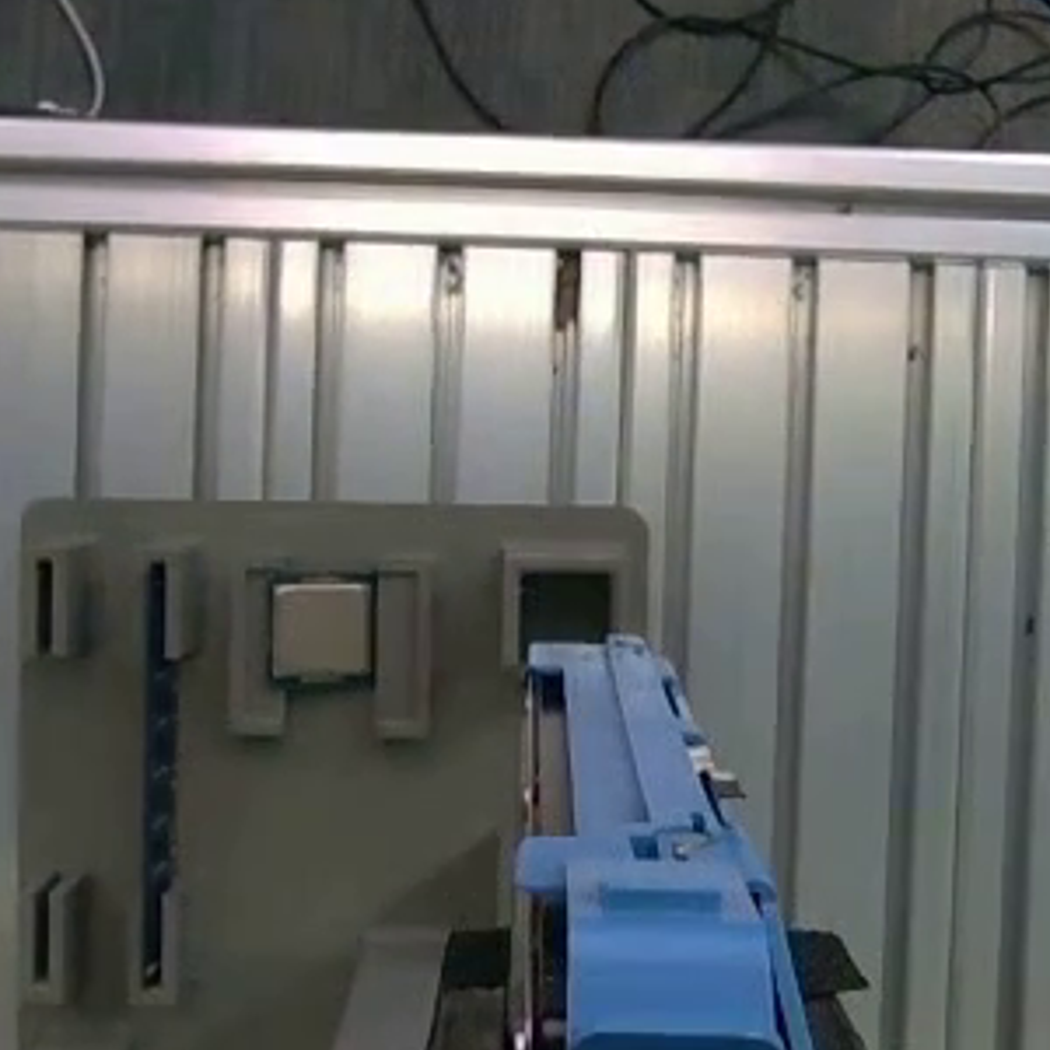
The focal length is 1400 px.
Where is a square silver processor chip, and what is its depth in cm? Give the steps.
Location: (316, 628)
Opposite edges: (322, 579), (322, 684)
Size in the image = 684 − 579 = 105 px
Physical size ≈ 3.4 cm
Distance from the camera = focal length × physical size ÷ size in the image = 1400 × 3.4 ÷ 105 = 45.3 cm
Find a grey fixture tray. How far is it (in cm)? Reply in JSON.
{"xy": [222, 831], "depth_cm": 45.9}
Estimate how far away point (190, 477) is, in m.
0.47
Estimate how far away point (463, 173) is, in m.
0.47
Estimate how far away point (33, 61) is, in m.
1.30
